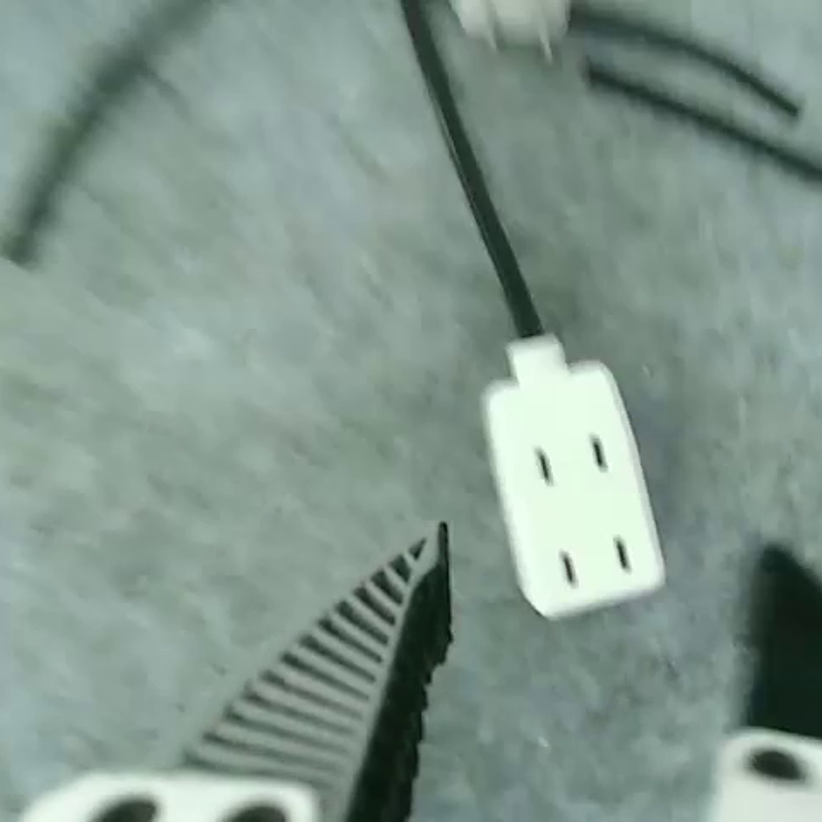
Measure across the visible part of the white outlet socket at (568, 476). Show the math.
True size ≈ 5.4 cm
Edges: (536, 338), (599, 606)
Size in the image = sqrt((599 - 536)^2 + (606 - 338)^2) = 275 px
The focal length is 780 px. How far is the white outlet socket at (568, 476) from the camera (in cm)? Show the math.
Depth = focal length * true size / size in the image = 780 * 5.4 / 275 = 15.3 cm
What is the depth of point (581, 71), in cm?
17.1
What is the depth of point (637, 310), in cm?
17.2
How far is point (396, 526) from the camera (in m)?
0.17
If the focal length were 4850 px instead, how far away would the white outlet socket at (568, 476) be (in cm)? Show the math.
Depth = focal length * true size / size in the image = 4850 * 5.4 / 275 = 95.2 cm
